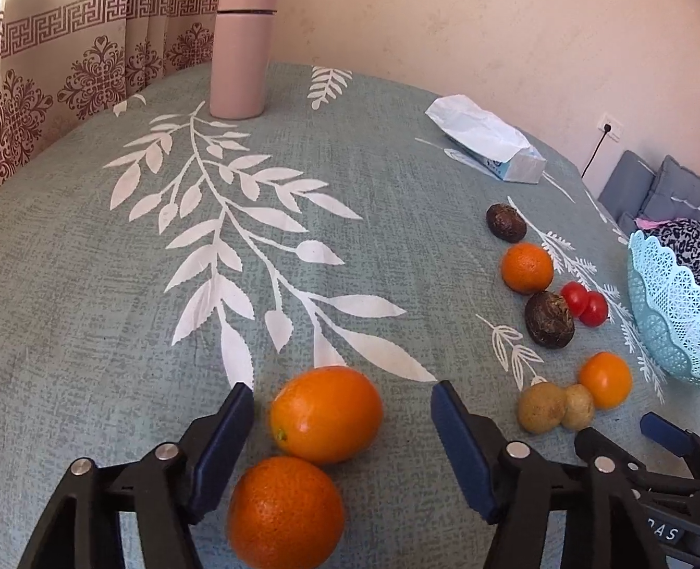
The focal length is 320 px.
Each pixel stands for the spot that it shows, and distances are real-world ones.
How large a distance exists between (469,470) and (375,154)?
0.28 meters

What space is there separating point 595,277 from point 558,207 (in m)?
0.13

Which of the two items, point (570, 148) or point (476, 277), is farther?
point (570, 148)

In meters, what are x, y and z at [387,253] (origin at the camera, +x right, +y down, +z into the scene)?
(0.024, -0.020, 0.203)

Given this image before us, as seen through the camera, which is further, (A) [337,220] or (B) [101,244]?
(A) [337,220]

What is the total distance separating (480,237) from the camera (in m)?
0.25

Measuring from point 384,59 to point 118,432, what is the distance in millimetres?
1137

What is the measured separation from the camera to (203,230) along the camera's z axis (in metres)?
0.18

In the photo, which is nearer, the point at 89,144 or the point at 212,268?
the point at 212,268

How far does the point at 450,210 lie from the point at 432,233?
0.05 meters

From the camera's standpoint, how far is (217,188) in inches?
8.23

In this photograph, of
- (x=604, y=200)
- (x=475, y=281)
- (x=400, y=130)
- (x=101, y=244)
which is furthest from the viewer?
(x=604, y=200)

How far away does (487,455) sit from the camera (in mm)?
70

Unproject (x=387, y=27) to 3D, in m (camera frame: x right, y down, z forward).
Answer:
(0.126, -0.831, 0.787)

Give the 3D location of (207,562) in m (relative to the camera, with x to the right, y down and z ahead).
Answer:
(-0.048, 0.094, 0.070)

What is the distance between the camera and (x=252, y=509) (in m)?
0.07

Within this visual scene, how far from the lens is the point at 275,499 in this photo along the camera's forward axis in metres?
0.07

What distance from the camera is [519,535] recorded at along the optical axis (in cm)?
4.2

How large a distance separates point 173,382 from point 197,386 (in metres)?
0.01

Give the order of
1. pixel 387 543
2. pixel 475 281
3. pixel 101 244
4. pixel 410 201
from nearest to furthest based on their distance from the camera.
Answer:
pixel 387 543 < pixel 101 244 < pixel 475 281 < pixel 410 201

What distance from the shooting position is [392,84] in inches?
17.83

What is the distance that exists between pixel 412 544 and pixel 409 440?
4.6 centimetres

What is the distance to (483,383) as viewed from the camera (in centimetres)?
15.2
